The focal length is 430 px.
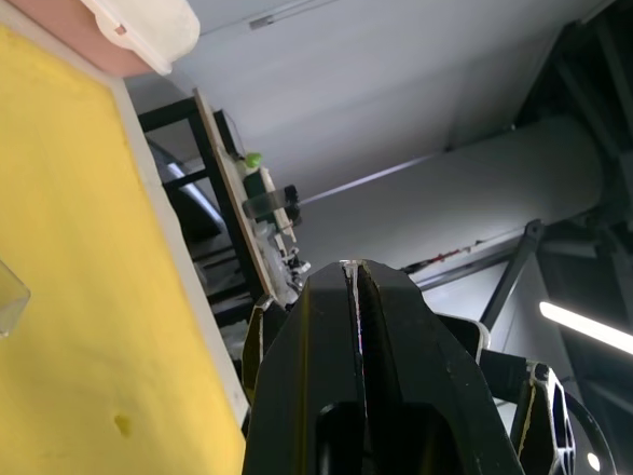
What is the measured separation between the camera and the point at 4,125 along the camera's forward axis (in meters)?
0.306

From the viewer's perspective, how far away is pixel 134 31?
50.6 centimetres

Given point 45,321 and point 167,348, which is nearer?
point 45,321

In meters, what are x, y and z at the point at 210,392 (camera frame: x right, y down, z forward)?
(-0.136, 0.198, 0.536)

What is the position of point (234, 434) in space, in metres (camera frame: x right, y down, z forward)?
(-0.111, 0.266, 0.565)

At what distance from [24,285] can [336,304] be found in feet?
0.818

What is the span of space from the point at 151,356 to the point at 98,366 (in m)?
0.093

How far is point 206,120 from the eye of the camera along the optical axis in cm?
136.5

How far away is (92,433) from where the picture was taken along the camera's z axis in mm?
274

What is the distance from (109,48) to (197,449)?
0.475m

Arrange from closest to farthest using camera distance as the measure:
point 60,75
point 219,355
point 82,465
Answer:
point 82,465 → point 60,75 → point 219,355

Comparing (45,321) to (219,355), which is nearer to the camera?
(45,321)

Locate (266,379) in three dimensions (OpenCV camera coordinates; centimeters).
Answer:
(-0.8, 2.1, 6.4)

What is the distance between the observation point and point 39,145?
342mm

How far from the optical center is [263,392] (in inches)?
2.46

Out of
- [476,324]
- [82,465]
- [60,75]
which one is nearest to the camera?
[476,324]

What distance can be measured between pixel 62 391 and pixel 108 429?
51mm

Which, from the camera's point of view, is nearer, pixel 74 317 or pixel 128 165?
pixel 74 317

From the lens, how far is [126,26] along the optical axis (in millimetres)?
484

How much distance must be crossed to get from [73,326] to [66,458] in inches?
3.53

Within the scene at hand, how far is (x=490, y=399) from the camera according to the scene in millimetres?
62

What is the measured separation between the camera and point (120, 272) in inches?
15.82
